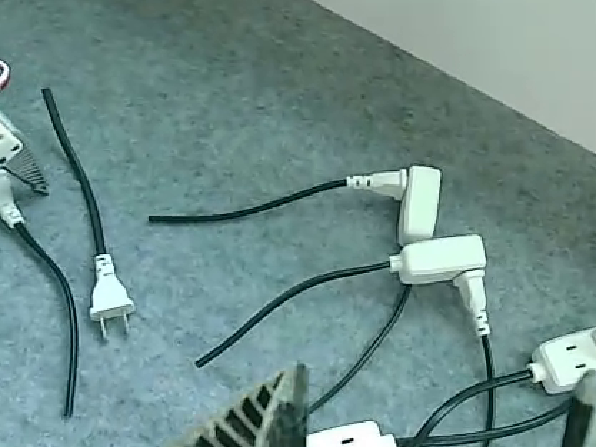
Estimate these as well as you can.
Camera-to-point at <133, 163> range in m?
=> 0.441 meters
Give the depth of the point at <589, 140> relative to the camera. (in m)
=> 0.469 meters
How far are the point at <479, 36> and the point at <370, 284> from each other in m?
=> 0.205 meters
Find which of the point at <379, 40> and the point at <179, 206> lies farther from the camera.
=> the point at <379, 40>
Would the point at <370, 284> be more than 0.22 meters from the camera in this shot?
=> yes
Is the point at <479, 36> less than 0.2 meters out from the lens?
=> no
